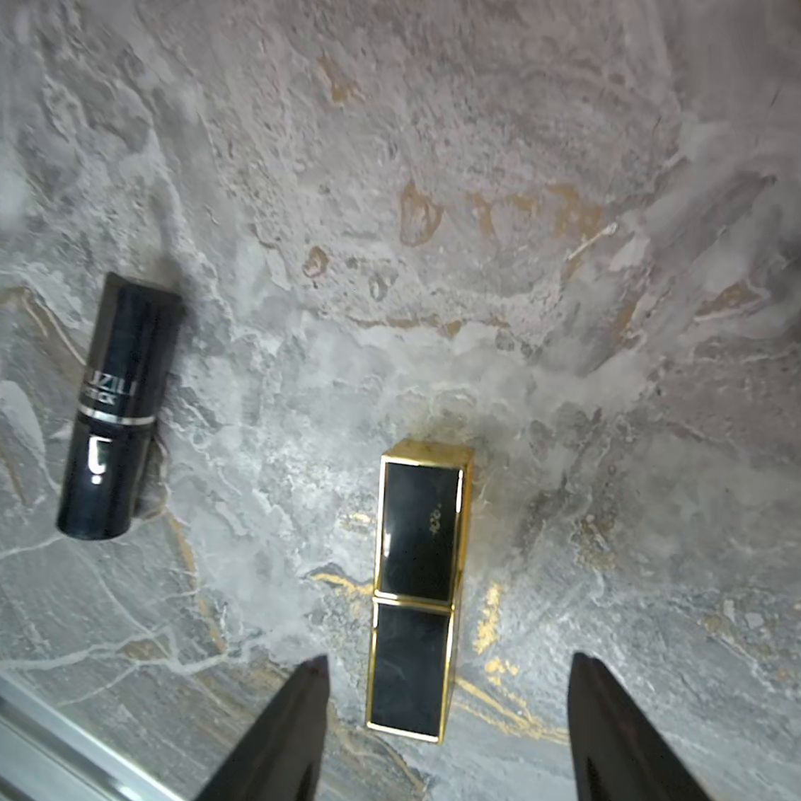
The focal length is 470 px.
Seen from the camera, does reaching the square black-and-gold lipstick seen at (423, 588) from its left put the hand between the round black lipstick seen at (117, 404) and the square black-and-gold lipstick seen at (423, 588)? yes
After a horizontal mirror of the image, is the square black-and-gold lipstick seen at (423, 588) found to the left or right of the round black lipstick seen at (117, 404)? left
With y measured downward from the top of the image, whose center has the lower y number, the square black-and-gold lipstick seen at (423, 588) or the round black lipstick seen at (117, 404)? the round black lipstick
